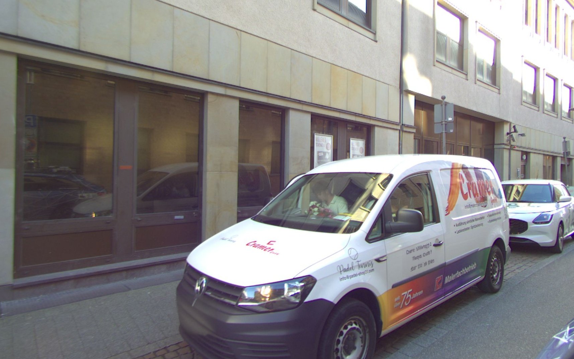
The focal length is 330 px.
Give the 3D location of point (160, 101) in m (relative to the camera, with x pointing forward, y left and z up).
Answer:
(5.13, 1.93, 1.16)

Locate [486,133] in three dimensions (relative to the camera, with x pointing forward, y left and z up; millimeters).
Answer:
(13933, -8500, 1891)

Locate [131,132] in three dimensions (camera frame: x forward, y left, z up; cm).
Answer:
(487, 224, 65)

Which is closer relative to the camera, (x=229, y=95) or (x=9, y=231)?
(x=9, y=231)

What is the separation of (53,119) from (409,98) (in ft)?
28.7

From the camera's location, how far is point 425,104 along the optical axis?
1122 centimetres

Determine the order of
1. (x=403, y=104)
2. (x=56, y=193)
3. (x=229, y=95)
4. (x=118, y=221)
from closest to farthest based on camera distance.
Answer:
(x=56, y=193) < (x=118, y=221) < (x=229, y=95) < (x=403, y=104)

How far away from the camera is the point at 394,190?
3041 millimetres

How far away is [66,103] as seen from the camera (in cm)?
435

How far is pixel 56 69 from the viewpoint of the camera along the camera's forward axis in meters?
4.27

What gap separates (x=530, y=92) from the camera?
1613 centimetres

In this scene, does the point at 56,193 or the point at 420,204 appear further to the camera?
the point at 56,193

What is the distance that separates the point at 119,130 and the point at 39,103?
93 centimetres

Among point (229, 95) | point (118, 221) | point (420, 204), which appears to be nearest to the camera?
point (420, 204)

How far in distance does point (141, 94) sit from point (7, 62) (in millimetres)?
1514

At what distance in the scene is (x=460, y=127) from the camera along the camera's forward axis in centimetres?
1270

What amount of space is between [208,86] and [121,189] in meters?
2.04

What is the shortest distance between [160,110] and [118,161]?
96 centimetres

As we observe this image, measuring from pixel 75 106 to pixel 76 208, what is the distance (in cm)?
133

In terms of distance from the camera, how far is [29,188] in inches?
163

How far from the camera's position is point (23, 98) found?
406 cm

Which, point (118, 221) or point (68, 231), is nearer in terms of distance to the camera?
point (68, 231)

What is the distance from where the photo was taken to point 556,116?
59.7 ft
